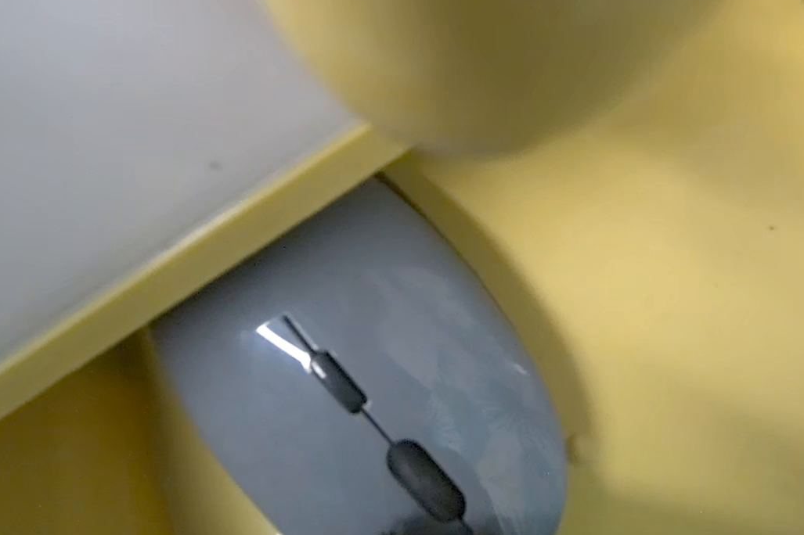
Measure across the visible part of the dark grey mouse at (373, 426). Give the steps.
Physical size ≈ 5.6 cm
Endpoints: (257, 506), (513, 330)
Size in the image = √((513 − 257)² + (506 − 330)²) = 311 px
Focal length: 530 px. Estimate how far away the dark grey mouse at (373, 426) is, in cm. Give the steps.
Depth = focal length × physical size ÷ size in the image = 530 × 5.6 ÷ 311 = 9.5 cm
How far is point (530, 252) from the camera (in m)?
0.128
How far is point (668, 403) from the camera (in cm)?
11.9
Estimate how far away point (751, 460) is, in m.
0.114
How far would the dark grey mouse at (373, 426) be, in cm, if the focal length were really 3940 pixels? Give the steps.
Depth = focal length × physical size ÷ size in the image = 3940 × 5.6 ÷ 311 = 70.9 cm
